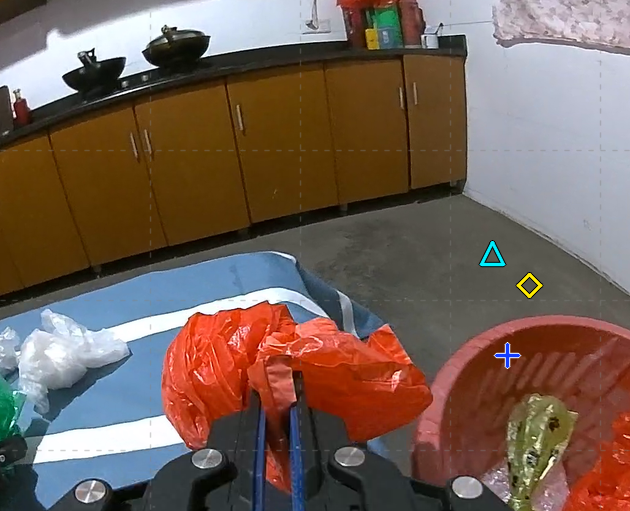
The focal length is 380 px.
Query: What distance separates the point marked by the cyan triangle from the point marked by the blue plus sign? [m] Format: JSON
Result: {"value_m": 1.23}
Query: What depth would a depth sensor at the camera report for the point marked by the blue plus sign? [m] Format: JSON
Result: {"value_m": 0.29}
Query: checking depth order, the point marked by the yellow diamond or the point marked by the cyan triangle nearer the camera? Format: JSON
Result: {"value": "point marked by the yellow diamond"}
